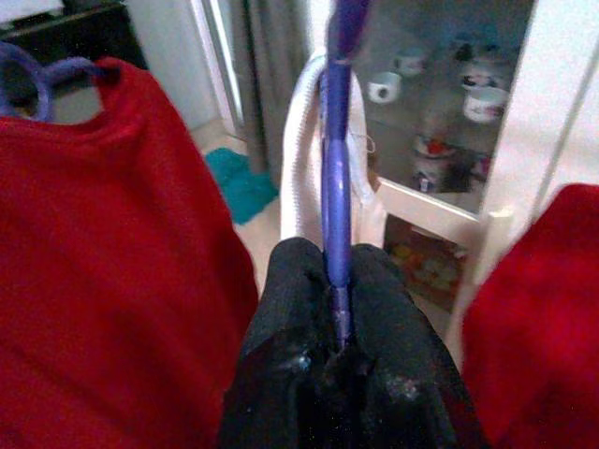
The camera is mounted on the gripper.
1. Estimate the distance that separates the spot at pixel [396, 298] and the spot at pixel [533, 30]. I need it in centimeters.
37.2
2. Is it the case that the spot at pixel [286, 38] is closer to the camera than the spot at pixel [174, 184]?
No
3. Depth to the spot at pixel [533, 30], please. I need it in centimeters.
33.4
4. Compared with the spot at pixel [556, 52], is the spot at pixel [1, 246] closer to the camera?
Yes
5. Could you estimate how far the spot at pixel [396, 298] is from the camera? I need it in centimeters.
7.1
